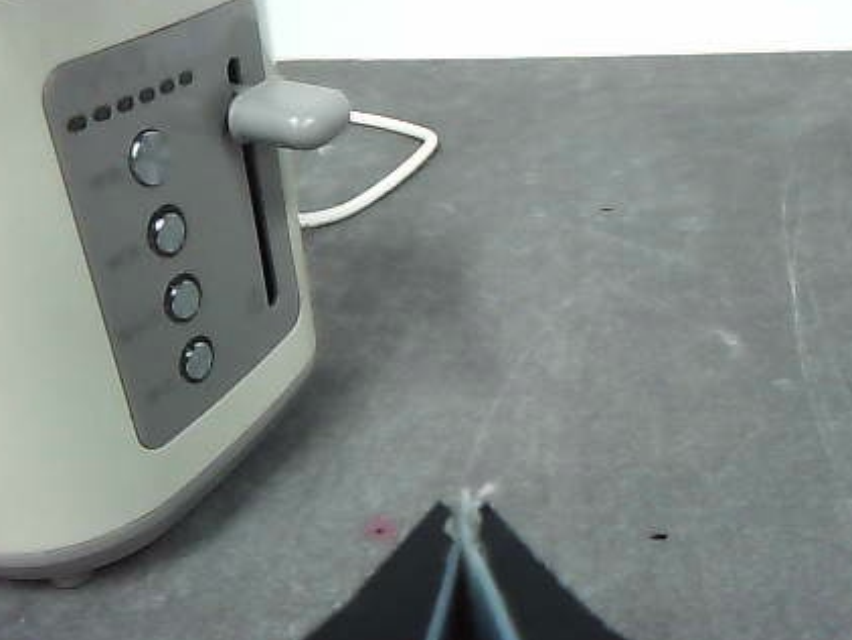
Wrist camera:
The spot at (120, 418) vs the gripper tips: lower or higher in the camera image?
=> Higher.
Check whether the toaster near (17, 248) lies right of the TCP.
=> no
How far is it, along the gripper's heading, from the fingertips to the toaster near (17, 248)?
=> About 9 centimeters.
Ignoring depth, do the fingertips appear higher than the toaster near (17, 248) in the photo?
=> No.
